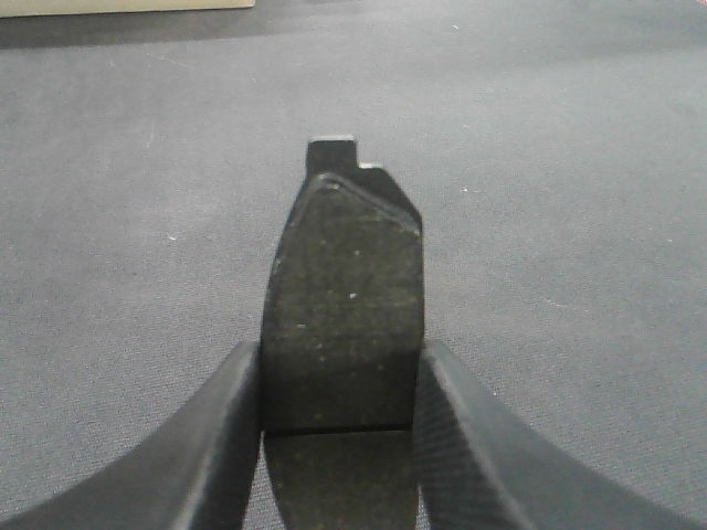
[request] Distance between pixel (389, 409) and pixel (493, 493) please
Use meters.
[reply] 0.050
[request] Let me know the depth of pixel (487, 290). Use meters.
[reply] 0.425
[request] Depth of pixel (493, 493) from the viewer in meters?
[reply] 0.068
[request] Pixel (352, 216) is how far from pixel (93, 315) in meters?
[reply] 0.349
[request] Where along the depth axis is pixel (93, 315), counting from the camera in meters?
[reply] 0.403
[request] depth of pixel (413, 78)
Use meters.
[reply] 0.702
[request] If you stretched a string from pixel (413, 78) straight to pixel (487, 290), how long would it be in meters?
[reply] 0.372
